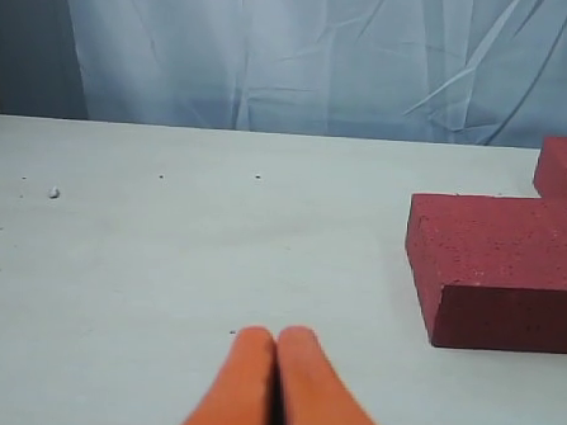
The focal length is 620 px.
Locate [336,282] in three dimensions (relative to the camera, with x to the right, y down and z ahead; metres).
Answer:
(0.039, 0.051, 0.459)

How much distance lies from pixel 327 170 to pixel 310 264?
0.167 m

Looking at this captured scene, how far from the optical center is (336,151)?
0.664 meters

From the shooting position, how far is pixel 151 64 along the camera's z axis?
74.4 centimetres

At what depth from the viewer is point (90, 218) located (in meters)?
0.526

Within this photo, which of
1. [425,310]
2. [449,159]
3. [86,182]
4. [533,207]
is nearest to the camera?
[425,310]

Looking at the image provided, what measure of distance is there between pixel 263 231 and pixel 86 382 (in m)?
0.200

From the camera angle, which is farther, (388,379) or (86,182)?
(86,182)

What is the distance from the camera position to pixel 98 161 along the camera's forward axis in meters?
0.622

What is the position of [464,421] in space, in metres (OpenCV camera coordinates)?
(0.100, 0.116, 0.352)

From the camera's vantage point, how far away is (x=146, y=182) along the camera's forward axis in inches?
23.12

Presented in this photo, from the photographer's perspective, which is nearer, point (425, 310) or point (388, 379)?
point (388, 379)

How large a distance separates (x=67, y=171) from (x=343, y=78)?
0.326 metres

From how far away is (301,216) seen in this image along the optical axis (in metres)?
0.541

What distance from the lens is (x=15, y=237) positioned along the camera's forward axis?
19.57 inches

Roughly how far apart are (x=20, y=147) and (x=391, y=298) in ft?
1.385

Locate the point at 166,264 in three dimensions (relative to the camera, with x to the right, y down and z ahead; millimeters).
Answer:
(-89, 39, 472)

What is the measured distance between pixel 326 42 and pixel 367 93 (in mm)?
75

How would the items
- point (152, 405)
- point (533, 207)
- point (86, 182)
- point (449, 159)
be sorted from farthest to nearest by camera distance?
point (449, 159) → point (86, 182) → point (533, 207) → point (152, 405)

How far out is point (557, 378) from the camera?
38.4 cm

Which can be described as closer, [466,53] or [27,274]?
[27,274]

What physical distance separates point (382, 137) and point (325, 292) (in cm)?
34.9

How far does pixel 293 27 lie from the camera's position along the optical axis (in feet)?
2.310
